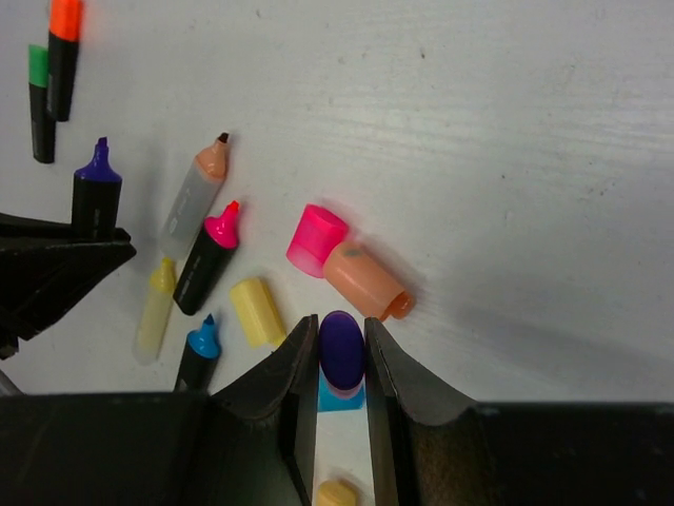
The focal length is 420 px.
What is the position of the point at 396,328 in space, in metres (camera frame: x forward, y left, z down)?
(0.205, -0.025, 0.034)

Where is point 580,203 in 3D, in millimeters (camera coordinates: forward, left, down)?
(152, -87, -20)

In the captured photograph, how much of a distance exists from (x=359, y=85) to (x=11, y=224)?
0.237 m

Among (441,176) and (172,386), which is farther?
(172,386)

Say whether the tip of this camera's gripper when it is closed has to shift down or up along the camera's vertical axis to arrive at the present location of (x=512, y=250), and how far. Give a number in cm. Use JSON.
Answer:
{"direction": "up", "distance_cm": 2.2}

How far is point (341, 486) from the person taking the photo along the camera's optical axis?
0.760ft

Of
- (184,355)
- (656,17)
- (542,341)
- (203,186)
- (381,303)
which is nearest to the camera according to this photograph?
(656,17)

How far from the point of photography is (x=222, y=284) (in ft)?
0.912

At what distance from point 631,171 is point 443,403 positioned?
12.0 cm

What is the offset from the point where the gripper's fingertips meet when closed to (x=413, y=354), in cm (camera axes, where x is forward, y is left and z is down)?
(5.2, -3.4, 2.8)

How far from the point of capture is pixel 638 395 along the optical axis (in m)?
0.149

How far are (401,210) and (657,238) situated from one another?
98 mm

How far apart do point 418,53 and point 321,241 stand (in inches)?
3.80

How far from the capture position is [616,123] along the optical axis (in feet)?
0.466

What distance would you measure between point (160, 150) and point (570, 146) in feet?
0.870

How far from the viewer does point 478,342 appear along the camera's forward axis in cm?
18.1

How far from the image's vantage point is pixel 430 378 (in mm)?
89

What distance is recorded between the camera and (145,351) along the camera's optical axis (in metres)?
0.330

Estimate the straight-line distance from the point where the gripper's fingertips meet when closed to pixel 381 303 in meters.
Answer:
0.041

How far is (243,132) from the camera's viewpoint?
0.247m

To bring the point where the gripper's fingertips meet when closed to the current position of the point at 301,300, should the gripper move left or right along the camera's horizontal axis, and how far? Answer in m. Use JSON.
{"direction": "left", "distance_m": 0.024}

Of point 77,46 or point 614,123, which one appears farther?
point 77,46

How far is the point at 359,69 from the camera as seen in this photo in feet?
0.646

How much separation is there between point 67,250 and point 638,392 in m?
0.312

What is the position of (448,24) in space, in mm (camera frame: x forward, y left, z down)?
(170, -43, -97)

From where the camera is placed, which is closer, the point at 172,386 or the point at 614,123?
the point at 614,123

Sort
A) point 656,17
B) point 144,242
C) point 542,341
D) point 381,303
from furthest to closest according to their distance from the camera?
point 144,242 > point 381,303 > point 542,341 > point 656,17
